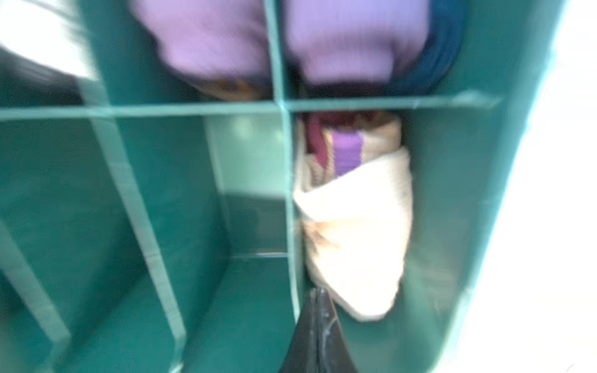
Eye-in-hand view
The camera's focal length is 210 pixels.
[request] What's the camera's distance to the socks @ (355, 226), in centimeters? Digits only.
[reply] 9.2
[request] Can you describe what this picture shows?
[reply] A dark gripper tip points into a green divided organizer holding a cream fabric bundle with purple and dark red parts, with purple bundles in the compartments above.
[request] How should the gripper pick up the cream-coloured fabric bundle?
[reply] Pinch it gently and lift it out
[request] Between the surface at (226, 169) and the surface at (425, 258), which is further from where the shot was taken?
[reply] surface at (226, 169)
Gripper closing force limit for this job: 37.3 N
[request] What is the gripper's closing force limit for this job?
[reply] 37.3 N
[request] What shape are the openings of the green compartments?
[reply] Roughly rectangular
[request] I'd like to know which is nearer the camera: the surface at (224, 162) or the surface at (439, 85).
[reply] surface at (439, 85)
